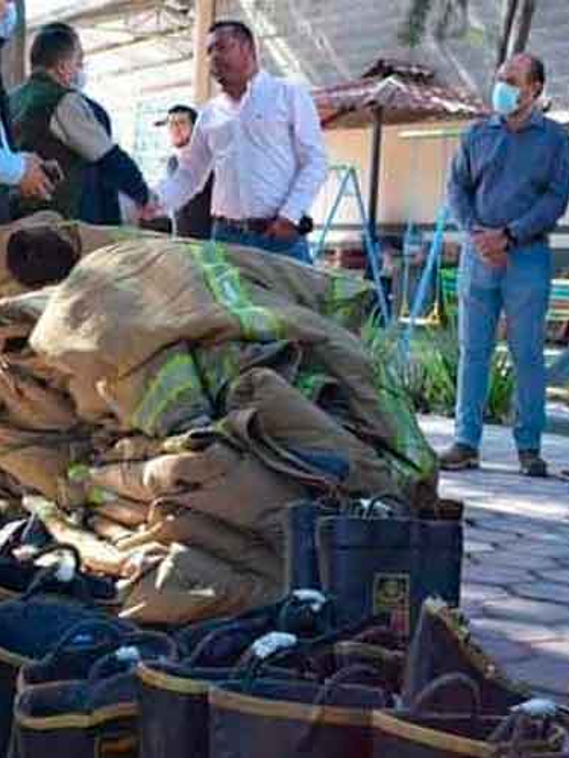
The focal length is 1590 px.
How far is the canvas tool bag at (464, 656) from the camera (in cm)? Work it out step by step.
Opposite edges: (400, 694), (529, 694)
Actual size ≈ 19.2 cm
Size in pixels = 529 − 400 = 129 px
Distance = focal length × actual size / size in pixels = 1590 × 19.2 / 129 = 236.7 cm
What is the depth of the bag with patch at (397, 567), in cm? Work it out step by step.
Opposite edges: (315, 561), (463, 561)
Actual size ≈ 30.2 cm
Size in pixels = 463 − 315 = 148 px
Distance = focal length × actual size / size in pixels = 1590 × 30.2 / 148 = 324.4 cm
